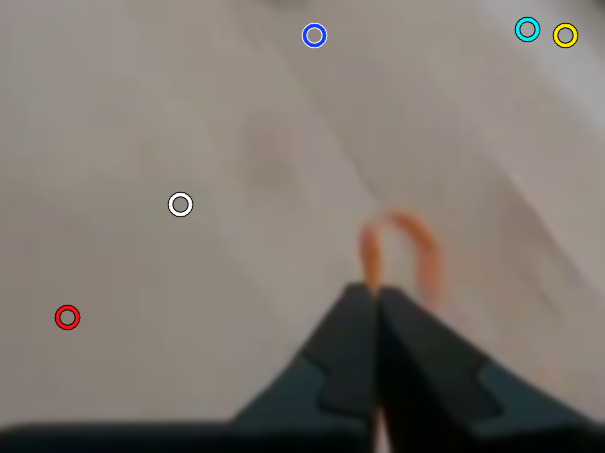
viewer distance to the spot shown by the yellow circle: 21.7 centimeters.
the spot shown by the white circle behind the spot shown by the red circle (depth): 2.0 centimeters.
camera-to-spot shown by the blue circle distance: 19.8 centimeters.
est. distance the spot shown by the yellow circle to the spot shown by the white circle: 17.3 centimeters.
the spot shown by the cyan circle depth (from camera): 21.7 centimeters.
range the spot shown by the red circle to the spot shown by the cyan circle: 20.0 centimeters.
